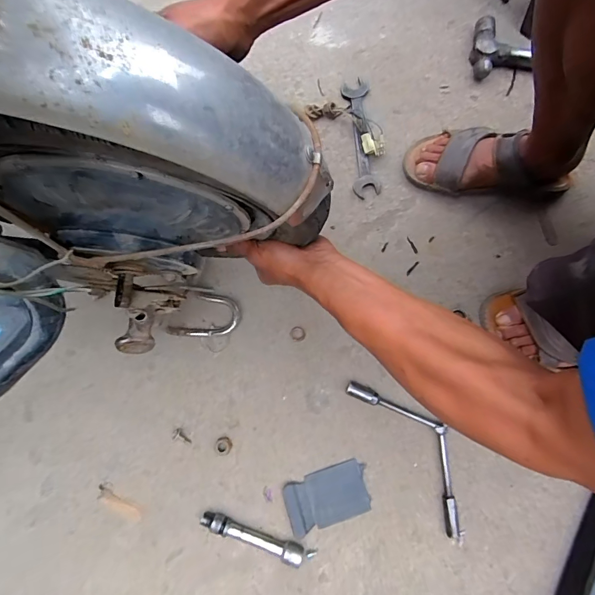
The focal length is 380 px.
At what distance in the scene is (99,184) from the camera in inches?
11.09

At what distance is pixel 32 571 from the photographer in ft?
1.73

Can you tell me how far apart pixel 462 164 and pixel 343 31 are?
12.62 inches

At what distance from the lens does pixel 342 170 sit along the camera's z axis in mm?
600

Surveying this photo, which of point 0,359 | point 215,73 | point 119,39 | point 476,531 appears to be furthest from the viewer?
point 476,531

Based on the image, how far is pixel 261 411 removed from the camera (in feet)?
1.80

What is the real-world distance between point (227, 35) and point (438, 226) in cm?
39.3

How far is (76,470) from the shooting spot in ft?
1.79

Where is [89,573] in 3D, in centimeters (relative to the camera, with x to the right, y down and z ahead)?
(-26.6, 35.3, 52.5)

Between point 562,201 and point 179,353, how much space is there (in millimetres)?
635

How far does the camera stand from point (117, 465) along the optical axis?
546 millimetres

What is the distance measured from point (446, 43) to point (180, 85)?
632mm

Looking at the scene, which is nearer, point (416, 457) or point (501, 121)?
point (416, 457)

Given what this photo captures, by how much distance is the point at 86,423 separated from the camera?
0.55m

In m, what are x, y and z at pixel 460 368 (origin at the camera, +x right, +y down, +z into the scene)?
(0.129, 0.055, 0.293)

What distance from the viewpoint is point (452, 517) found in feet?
1.64

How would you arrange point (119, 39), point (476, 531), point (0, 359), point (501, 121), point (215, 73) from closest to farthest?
point (119, 39), point (215, 73), point (0, 359), point (476, 531), point (501, 121)

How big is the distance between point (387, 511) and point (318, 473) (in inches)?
4.11

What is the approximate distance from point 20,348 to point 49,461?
38.7 cm

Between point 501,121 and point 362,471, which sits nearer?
point 362,471

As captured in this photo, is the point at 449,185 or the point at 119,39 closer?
the point at 119,39

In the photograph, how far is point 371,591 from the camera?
1.660 feet

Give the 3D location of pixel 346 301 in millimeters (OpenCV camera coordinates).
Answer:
(49, 3, 362)
